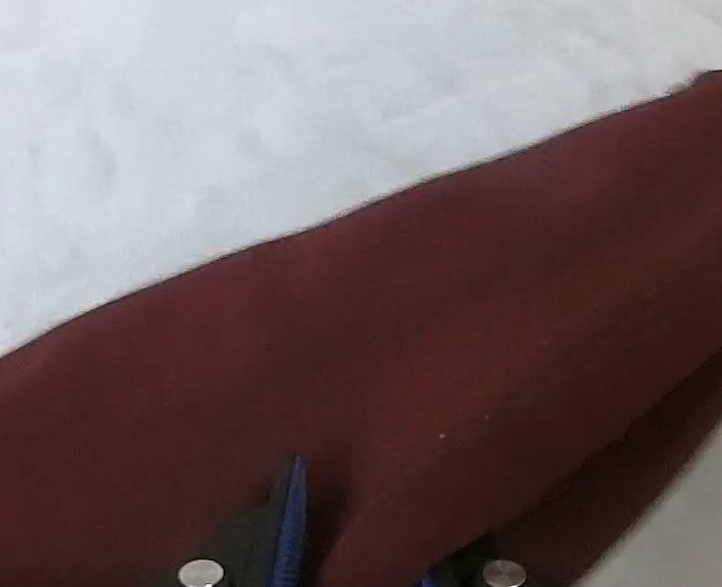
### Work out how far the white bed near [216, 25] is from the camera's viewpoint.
31.8 cm

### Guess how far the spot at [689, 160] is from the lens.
22.4 cm

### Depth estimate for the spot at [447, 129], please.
26.8 cm

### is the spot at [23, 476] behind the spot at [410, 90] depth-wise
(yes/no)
No

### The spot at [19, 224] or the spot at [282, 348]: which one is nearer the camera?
The spot at [282, 348]

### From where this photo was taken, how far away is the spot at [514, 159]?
23.6 cm

